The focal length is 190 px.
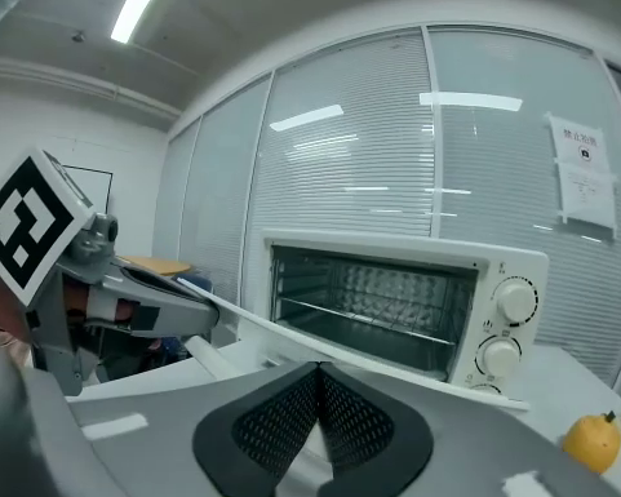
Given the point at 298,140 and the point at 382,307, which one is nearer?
the point at 382,307

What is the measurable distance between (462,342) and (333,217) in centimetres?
79.8

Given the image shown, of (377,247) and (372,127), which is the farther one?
(372,127)

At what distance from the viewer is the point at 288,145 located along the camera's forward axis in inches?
43.62

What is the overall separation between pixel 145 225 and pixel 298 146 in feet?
8.339

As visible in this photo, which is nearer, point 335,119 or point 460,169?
point 460,169

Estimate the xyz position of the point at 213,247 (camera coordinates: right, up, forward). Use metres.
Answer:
(-0.755, 0.020, 1.442)

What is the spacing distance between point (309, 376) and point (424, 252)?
0.180 m

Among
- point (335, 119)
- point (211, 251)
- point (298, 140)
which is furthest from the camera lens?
point (211, 251)

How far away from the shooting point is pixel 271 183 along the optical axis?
1.155 metres

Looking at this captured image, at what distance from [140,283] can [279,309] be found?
28.0 cm

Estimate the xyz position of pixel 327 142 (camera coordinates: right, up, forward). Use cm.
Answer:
(8.4, 55.8, 96.9)

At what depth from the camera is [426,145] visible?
0.707m

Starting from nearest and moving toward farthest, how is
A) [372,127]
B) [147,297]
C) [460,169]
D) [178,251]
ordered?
[147,297] → [460,169] → [372,127] → [178,251]

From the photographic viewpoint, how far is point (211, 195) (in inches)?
59.74

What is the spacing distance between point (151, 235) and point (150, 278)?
3.047m

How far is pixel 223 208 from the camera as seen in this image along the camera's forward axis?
1.395m

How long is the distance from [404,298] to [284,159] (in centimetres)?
102.5

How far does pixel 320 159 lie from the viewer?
3.225 feet

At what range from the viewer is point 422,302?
39.4 cm

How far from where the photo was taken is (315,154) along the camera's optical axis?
3.290ft

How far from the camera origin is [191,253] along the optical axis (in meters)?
1.640

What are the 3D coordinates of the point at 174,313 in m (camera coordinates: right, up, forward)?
(-0.100, -0.045, 0.122)
